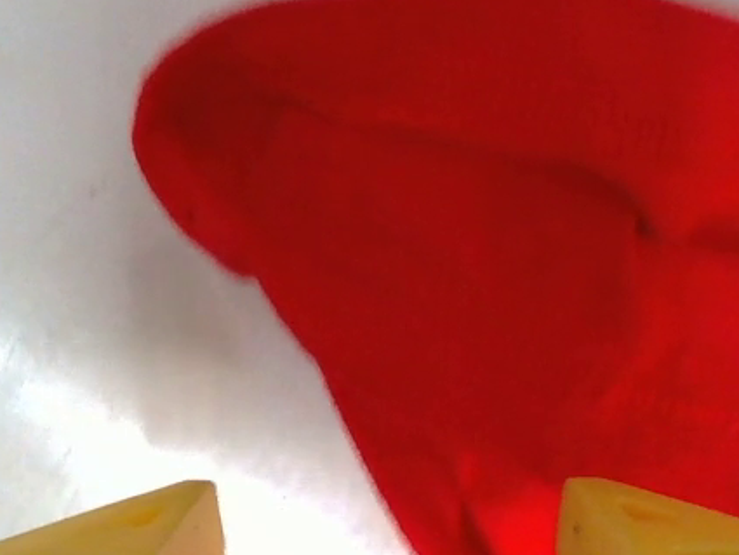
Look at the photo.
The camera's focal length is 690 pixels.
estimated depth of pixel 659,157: 106 mm
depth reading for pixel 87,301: 111 mm
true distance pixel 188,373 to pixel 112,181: 34 mm
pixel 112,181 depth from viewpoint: 107 mm
